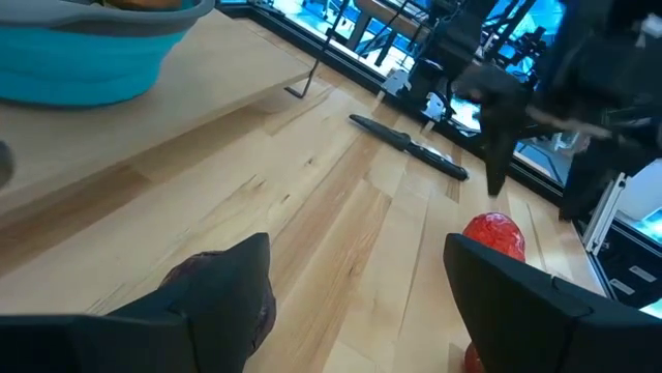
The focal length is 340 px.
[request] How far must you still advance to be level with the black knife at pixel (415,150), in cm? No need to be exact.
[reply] 40 centimeters along the approach axis.
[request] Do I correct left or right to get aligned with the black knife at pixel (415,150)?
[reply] Right, I think.
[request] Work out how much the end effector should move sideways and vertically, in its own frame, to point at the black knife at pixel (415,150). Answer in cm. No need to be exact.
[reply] Move the gripper 11 centimeters to the right and 6 centimeters down.
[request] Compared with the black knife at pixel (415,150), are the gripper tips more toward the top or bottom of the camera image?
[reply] The gripper tips are closer to the bottom edge than the black knife at pixel (415,150).
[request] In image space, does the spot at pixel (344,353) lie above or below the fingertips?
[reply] The spot at pixel (344,353) appears below the fingertips in the image.
